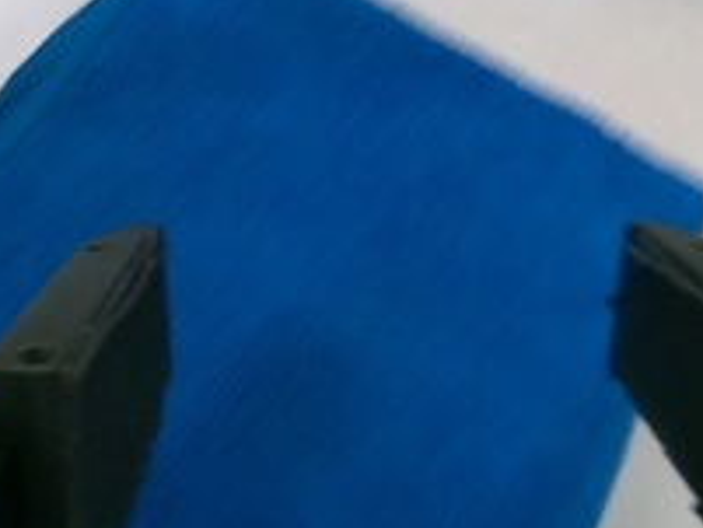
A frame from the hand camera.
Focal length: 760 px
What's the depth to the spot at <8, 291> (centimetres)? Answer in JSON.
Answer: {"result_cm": 16.1}
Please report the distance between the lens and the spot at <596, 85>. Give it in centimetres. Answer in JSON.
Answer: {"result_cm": 21.4}
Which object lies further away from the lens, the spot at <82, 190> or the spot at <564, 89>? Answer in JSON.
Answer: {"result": "spot at <564, 89>"}
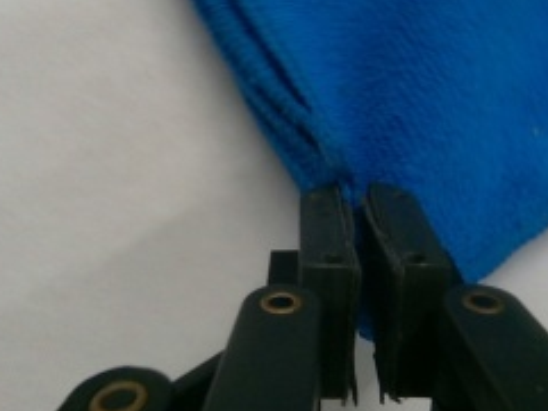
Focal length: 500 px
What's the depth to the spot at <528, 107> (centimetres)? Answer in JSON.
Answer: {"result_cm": 15.1}
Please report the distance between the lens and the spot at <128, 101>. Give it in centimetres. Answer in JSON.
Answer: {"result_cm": 13.4}
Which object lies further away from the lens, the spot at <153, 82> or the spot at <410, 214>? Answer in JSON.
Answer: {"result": "spot at <153, 82>"}
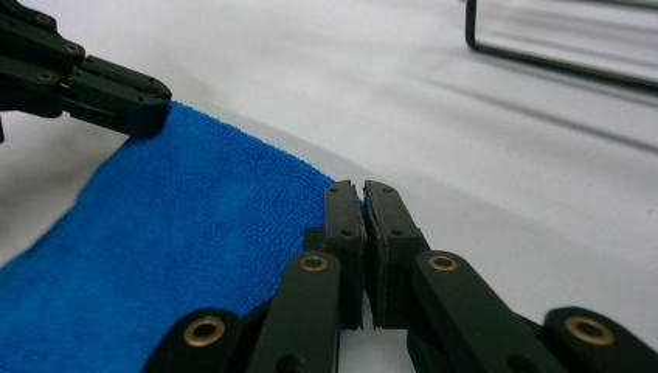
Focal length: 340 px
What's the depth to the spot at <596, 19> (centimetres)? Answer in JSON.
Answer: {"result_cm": 15.1}
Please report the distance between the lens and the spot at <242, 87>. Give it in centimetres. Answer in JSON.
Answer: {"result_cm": 20.0}
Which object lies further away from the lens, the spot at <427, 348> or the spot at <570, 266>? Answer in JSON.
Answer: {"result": "spot at <570, 266>"}
